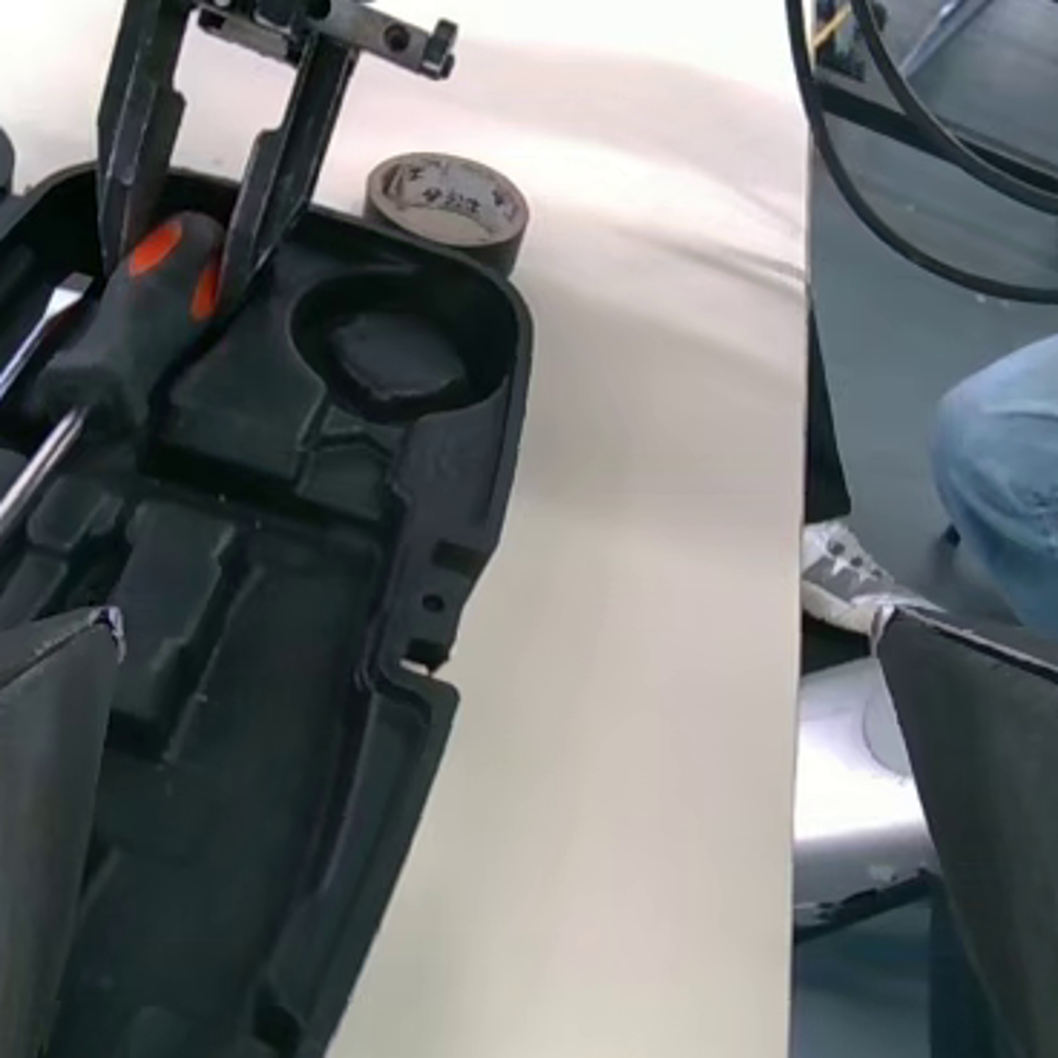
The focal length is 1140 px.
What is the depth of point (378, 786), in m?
0.213
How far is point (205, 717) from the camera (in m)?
0.230
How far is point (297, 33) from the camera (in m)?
0.248
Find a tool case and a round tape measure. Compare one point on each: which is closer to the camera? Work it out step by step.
Tool case: pixel (113, 981), depth ≈ 19.4 cm
Round tape measure: pixel (458, 205), depth ≈ 36.6 cm
Depths: 19.4 < 36.6
Closer to the camera: tool case
